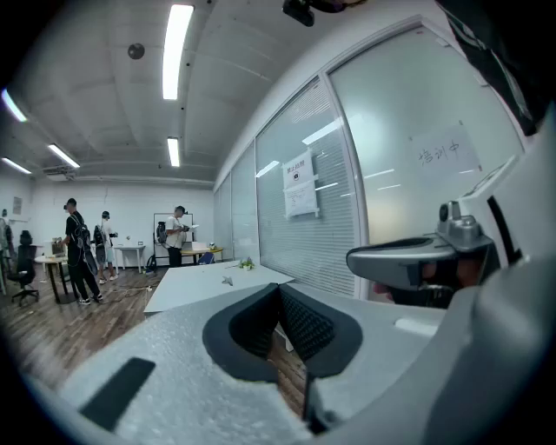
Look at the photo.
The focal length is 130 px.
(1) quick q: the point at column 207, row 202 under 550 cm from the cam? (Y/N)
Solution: Y.
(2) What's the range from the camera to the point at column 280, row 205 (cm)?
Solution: 119.4 cm.
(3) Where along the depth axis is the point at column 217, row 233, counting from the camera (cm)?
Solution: 361.7 cm.
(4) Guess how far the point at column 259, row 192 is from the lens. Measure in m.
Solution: 1.512 m.
